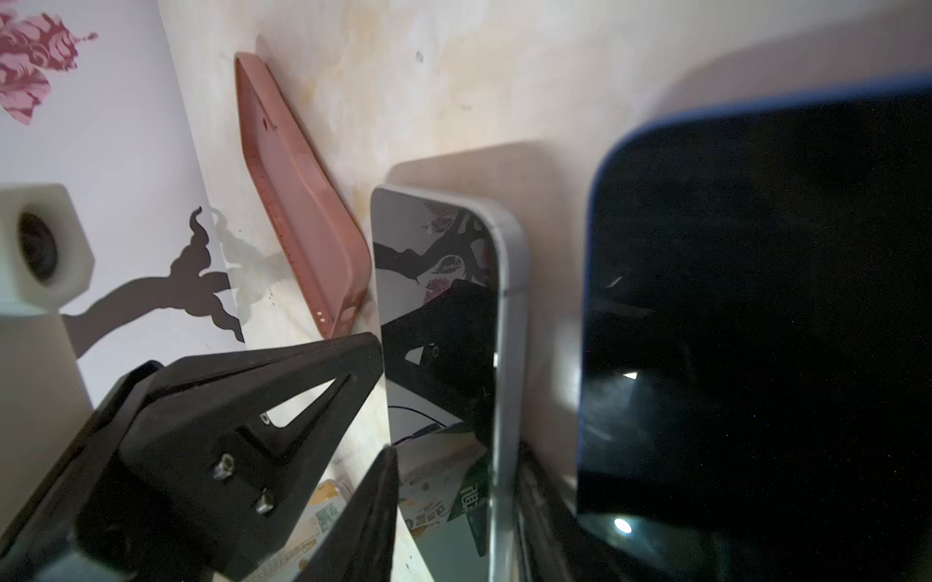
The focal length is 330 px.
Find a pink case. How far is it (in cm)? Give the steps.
Position in the image: (318, 233)
Endpoints: (239, 53), (355, 315)
Apparent size = sqrt((355 - 239)^2 + (315 - 53)^2) = 287 px
Real size ≈ 15.0 cm
Depth = focal length * real size / apparent size = 330 * 15.0 / 287 = 17.2 cm
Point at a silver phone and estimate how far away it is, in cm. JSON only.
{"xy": [448, 241], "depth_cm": 8.4}
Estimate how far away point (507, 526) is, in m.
0.090
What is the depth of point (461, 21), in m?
0.076
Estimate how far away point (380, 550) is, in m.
0.078
